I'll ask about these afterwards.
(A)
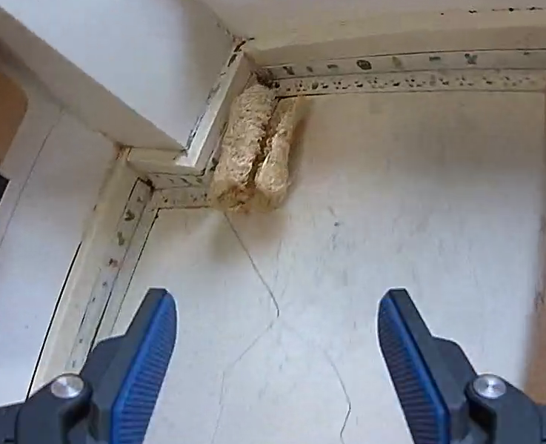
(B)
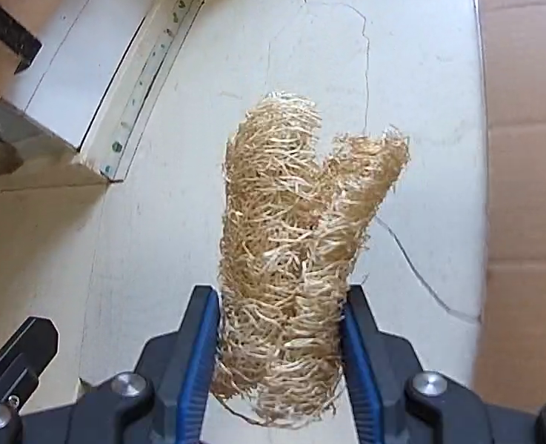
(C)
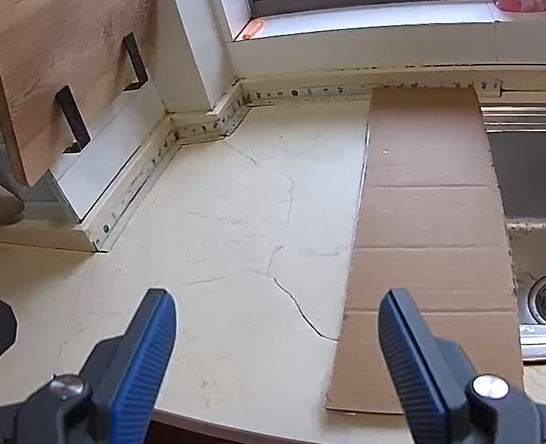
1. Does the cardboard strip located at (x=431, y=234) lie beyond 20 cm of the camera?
Yes
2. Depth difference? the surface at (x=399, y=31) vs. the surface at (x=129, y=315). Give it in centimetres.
Estimated 14.9 cm.
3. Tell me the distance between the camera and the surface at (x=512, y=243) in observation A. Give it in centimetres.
21.8 cm, roughly.
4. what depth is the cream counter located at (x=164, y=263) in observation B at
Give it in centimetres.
About 33.6 cm.
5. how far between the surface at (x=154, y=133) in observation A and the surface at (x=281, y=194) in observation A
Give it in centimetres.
I get 10.5 cm.
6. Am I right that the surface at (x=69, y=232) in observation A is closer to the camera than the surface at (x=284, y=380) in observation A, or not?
No
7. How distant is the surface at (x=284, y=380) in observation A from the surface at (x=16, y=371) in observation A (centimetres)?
The distance is about 22.7 cm.
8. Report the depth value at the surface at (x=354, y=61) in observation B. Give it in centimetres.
Close to 31.5 cm.
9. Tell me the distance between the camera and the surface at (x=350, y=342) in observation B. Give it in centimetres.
Estimated at 10.1 cm.
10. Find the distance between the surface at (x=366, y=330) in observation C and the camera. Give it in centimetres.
I'd estimate 39.4 cm.
